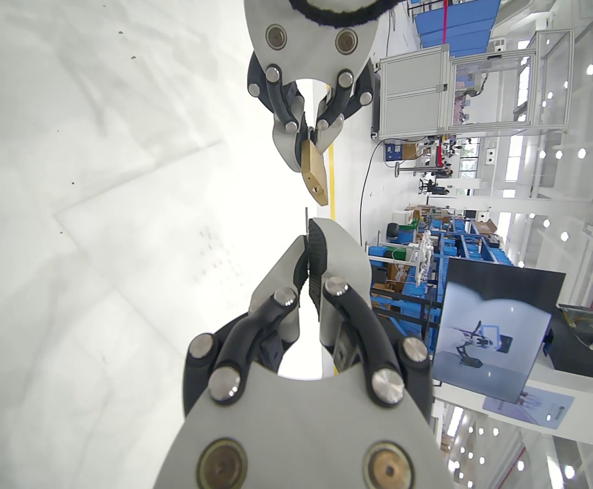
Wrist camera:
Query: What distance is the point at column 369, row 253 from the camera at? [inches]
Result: 127.1
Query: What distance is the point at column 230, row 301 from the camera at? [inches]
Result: 13.6
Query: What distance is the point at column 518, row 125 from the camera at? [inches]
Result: 79.8
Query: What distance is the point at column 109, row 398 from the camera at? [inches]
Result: 8.6
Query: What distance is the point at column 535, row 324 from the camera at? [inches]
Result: 65.8
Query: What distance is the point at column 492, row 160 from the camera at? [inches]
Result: 229.1
